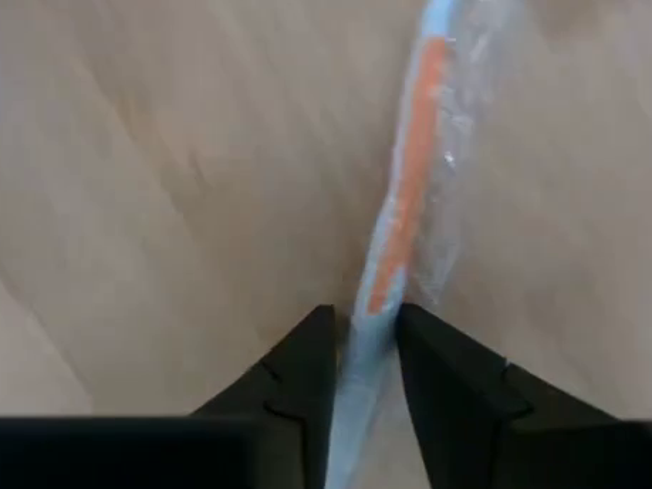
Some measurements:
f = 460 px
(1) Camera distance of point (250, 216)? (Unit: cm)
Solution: 8.3 cm
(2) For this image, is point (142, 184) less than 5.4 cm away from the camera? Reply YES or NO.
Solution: NO
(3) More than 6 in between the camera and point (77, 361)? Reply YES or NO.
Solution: NO
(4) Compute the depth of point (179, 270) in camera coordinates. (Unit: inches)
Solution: 3.3 in
